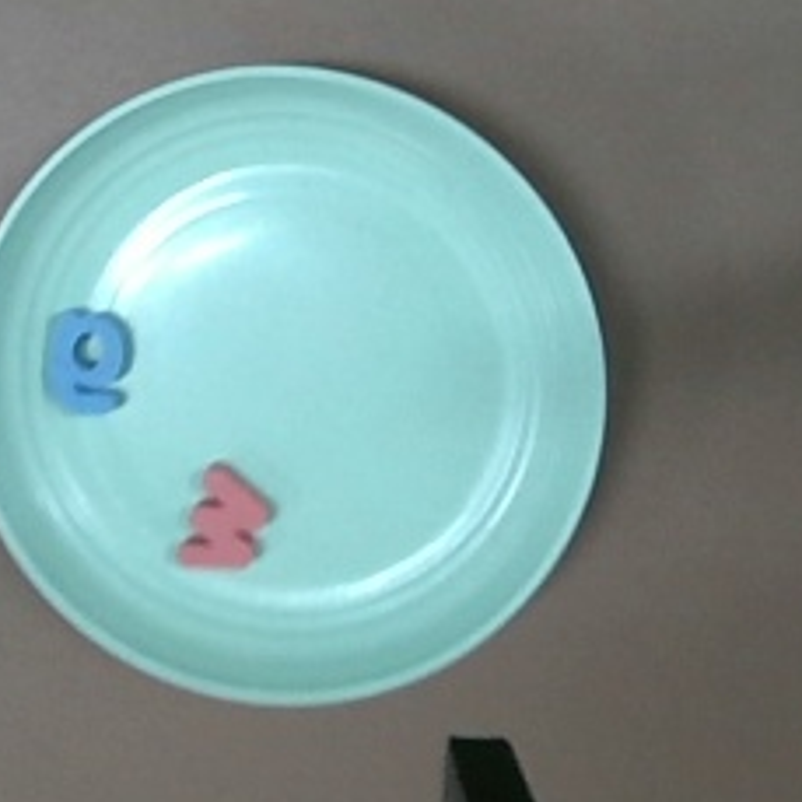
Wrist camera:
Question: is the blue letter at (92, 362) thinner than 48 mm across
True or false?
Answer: True

